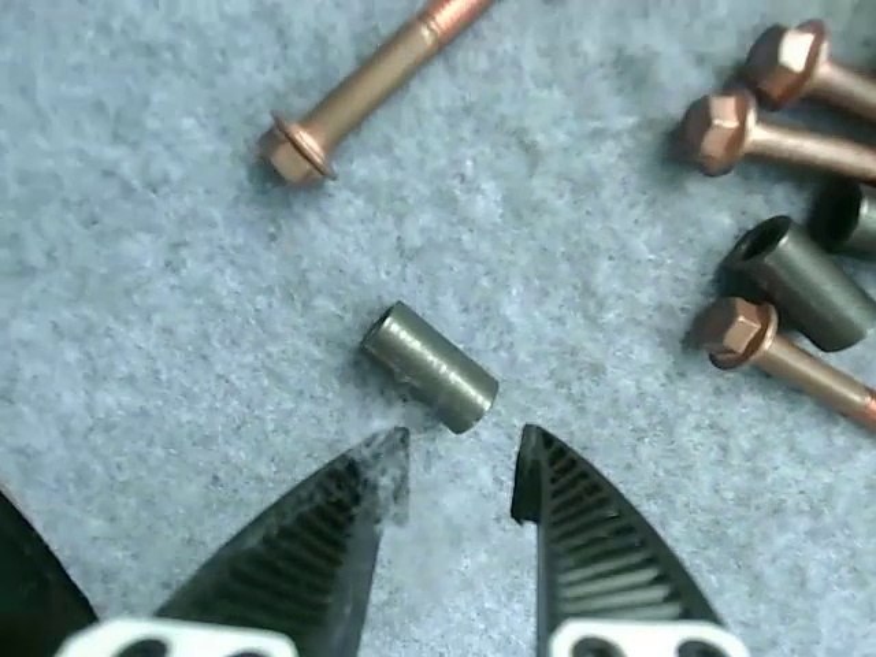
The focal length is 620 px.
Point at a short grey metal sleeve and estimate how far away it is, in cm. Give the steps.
Position in the image: (429, 367)
Edges: (378, 320), (484, 414)
Apparent span = √((484 − 378)² + (414 − 320)²) = 142 px
True span ≈ 3.5 cm
Depth = focal length × true span / apparent span = 620 × 3.5 / 142 = 15.3 cm
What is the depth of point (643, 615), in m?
0.078
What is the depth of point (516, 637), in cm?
18.7
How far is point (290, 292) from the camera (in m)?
0.158
